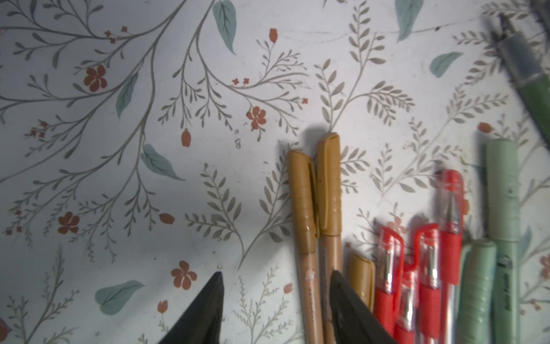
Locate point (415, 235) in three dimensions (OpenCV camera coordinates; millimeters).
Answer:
(89, 38, 122)

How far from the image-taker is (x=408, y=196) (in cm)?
12.5

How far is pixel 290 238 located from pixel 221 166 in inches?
2.43

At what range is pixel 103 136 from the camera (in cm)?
12.3

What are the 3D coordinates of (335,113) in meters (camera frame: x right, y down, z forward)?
(0.039, -0.035, 0.124)

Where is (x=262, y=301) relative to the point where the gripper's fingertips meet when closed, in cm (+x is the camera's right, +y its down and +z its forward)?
(-0.8, 2.8, 3.0)

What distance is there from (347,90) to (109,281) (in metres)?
0.192

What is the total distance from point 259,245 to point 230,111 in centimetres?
8.3

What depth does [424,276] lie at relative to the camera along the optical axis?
11.9 cm

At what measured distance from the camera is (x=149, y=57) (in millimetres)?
123

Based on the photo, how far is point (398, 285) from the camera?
117 mm

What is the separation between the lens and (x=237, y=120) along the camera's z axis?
0.406 ft

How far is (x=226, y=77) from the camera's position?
12.3cm

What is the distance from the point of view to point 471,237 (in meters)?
0.126

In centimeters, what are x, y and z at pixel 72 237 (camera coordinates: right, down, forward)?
(-13.1, 3.9, 12.4)

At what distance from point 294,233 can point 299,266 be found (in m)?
0.020

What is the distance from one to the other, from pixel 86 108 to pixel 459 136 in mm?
241

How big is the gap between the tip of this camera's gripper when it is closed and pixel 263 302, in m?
0.043

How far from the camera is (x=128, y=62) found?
0.123 meters

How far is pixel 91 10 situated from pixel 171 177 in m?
0.111

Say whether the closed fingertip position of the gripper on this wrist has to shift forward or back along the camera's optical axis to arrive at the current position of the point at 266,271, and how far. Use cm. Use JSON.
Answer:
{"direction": "forward", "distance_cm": 3.0}

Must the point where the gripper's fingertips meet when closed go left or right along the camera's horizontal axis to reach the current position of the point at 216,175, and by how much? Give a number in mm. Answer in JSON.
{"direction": "left", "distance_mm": 38}
